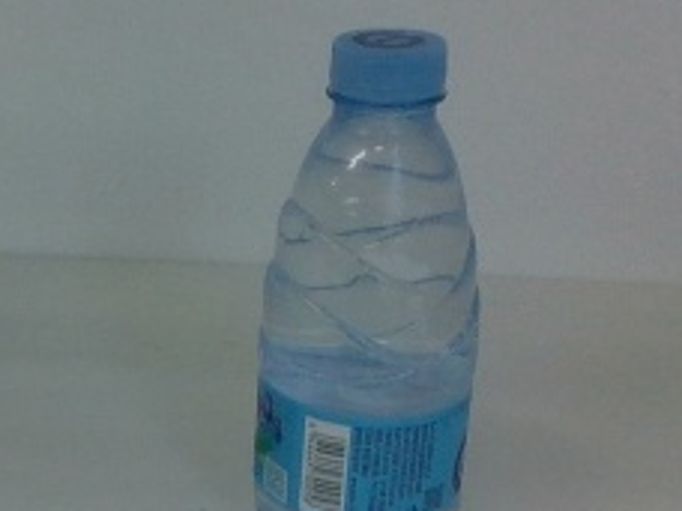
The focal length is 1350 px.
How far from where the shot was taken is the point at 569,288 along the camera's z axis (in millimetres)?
660

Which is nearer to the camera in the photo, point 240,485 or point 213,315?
point 240,485

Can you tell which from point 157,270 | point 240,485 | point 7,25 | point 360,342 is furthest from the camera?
point 157,270

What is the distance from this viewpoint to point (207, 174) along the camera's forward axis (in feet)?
2.082

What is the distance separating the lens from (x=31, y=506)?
442 mm

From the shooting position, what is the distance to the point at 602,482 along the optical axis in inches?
19.41

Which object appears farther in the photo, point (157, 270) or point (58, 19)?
point (157, 270)

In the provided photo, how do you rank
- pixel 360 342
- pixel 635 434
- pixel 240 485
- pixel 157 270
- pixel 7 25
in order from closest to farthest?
pixel 360 342
pixel 240 485
pixel 635 434
pixel 7 25
pixel 157 270

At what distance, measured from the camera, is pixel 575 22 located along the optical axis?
0.617 metres

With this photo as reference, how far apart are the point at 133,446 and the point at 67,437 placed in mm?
25

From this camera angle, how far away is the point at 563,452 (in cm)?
51.0

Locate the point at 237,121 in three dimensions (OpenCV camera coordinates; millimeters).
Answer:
(-47, -62, 625)

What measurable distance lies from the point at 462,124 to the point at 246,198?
0.334 ft

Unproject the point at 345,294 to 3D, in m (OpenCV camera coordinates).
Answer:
(0.001, 0.011, 0.389)

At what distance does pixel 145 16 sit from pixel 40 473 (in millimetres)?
230

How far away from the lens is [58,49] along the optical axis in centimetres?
60.5

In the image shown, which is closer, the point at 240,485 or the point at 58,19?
the point at 240,485

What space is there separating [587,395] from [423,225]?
0.193m

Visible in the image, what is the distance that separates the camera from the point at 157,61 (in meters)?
0.611

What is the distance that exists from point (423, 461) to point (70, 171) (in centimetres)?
28.7

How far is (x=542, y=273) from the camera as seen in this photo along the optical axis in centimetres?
66.4

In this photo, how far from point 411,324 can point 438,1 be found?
25.4cm

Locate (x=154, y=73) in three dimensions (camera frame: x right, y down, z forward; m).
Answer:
(-0.084, -0.083, 0.613)
